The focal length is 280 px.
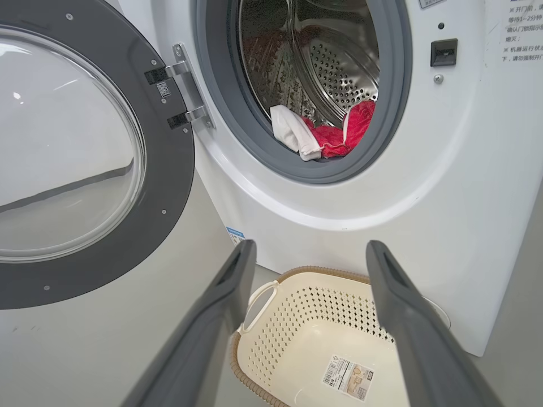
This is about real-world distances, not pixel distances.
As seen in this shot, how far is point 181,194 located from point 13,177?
234 millimetres

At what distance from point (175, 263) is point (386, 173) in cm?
72.0

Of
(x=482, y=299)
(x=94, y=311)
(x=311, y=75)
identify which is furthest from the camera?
(x=94, y=311)

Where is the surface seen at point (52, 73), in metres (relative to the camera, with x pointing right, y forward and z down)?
(-0.292, 0.393, -0.175)

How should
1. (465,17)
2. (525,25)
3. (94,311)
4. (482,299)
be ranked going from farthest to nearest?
(94,311), (482,299), (465,17), (525,25)

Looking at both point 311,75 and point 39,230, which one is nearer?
point 39,230

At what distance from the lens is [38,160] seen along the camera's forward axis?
1.411ft

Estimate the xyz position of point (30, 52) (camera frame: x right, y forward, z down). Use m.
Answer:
(-0.307, 0.372, -0.193)

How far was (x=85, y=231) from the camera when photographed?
1.602ft

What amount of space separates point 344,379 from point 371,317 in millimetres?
110

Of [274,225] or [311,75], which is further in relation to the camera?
[311,75]

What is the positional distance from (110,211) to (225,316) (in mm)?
495

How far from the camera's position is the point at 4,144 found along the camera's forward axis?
0.403 metres

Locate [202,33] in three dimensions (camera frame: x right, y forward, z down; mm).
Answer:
(-103, 425, -255)

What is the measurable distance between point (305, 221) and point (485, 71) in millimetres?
343

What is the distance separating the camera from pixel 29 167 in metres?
0.427

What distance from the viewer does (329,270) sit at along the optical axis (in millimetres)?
495

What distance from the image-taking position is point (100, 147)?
1.507 ft

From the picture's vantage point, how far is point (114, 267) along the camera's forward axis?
0.516 m

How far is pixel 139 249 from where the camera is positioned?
20.99 inches

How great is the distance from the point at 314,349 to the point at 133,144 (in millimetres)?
476

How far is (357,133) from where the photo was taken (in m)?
0.413

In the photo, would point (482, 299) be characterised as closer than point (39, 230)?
Yes
